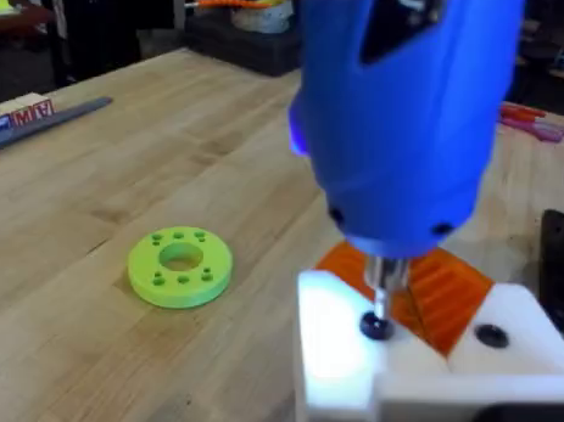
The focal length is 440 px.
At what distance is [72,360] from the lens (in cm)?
31.2

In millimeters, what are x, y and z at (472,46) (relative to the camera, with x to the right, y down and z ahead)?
(31, -27, 73)

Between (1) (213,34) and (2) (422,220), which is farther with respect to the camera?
(1) (213,34)

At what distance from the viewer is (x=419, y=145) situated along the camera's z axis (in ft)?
0.256

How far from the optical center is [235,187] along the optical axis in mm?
516

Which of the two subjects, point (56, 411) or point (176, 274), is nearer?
point (56, 411)

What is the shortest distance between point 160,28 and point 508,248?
1.984 m

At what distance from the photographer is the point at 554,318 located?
1.280 feet

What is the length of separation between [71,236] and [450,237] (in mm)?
389

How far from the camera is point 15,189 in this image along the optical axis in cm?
46.7

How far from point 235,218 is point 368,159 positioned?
1.285 feet

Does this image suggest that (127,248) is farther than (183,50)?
No

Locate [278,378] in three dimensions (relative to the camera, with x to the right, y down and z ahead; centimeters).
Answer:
(-0.3, 12.1, 31.9)

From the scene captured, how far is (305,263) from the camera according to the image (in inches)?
16.67

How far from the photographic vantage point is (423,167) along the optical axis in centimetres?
8.0

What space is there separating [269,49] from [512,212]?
1.614 ft

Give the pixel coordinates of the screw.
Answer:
(375, 325)

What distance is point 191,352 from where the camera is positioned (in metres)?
0.328
